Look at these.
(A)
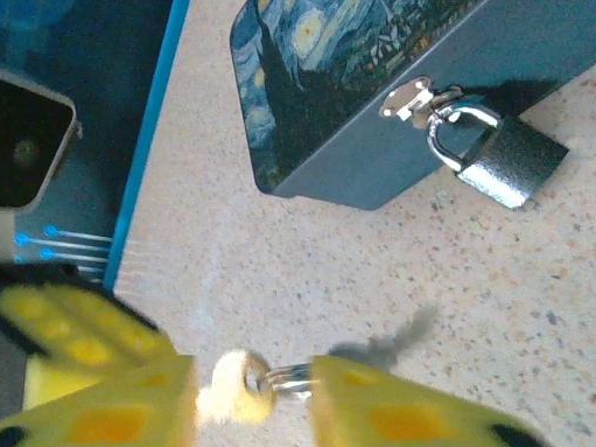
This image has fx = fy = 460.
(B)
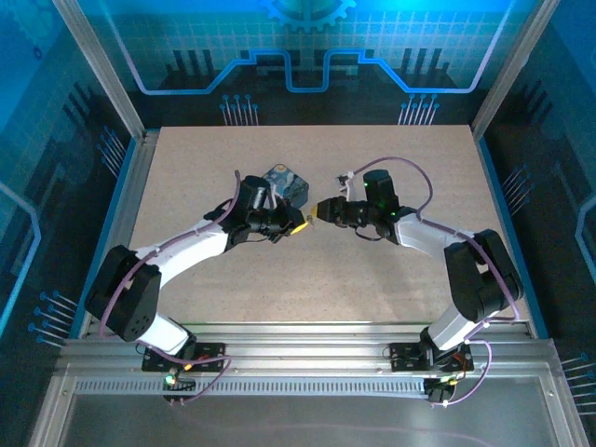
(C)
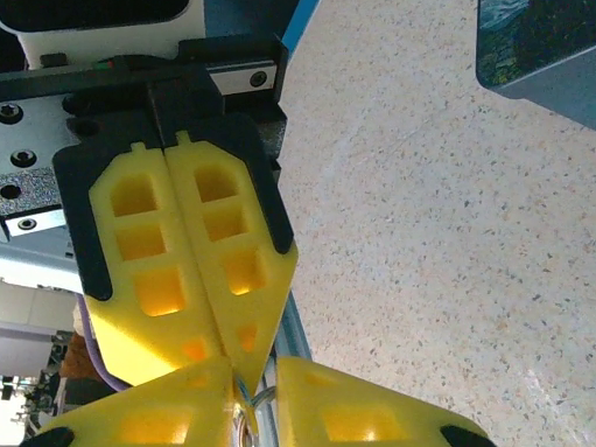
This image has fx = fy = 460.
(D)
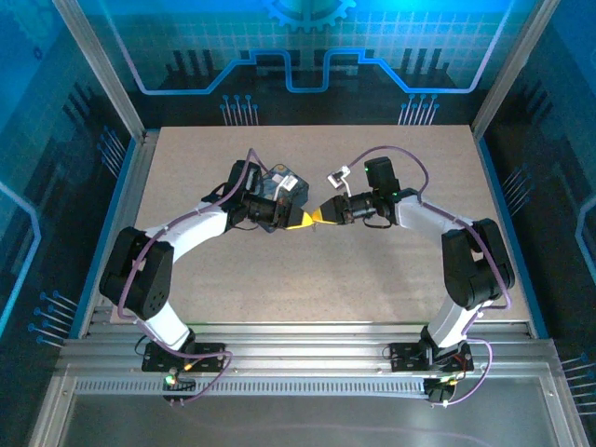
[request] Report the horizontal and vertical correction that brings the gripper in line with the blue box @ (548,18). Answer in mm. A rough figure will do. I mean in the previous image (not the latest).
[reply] 113 to the right, 61 up
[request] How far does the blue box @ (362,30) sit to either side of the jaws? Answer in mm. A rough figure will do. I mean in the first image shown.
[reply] 44 to the right
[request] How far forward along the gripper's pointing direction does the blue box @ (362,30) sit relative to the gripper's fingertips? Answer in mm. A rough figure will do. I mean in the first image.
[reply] 128
